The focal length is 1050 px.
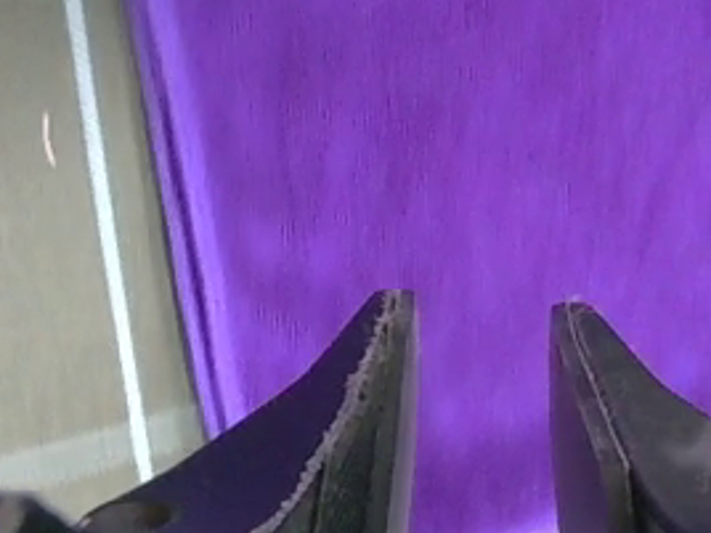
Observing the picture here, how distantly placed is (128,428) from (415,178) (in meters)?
0.084

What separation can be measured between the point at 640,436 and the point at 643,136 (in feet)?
0.580

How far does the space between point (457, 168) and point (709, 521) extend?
17.3 cm

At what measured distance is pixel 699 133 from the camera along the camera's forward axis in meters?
0.261

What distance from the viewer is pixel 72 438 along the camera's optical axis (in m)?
0.239

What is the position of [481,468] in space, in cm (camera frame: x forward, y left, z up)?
(28.2, -3.4, -5.4)

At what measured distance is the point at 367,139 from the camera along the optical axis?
226 millimetres

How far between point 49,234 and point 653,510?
167 millimetres

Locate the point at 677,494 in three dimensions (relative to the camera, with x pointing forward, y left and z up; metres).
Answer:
(0.076, -0.024, -0.017)

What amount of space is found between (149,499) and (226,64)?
138 millimetres

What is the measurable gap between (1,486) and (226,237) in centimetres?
7.3

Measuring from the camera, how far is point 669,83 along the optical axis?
250 mm

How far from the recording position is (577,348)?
11.8cm

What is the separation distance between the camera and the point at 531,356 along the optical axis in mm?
272

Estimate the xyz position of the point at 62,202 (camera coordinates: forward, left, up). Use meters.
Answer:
(0.214, 0.057, 0.013)

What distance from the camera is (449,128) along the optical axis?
23.2 centimetres

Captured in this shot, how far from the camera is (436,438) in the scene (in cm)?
27.2

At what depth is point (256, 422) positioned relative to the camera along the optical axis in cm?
10.1
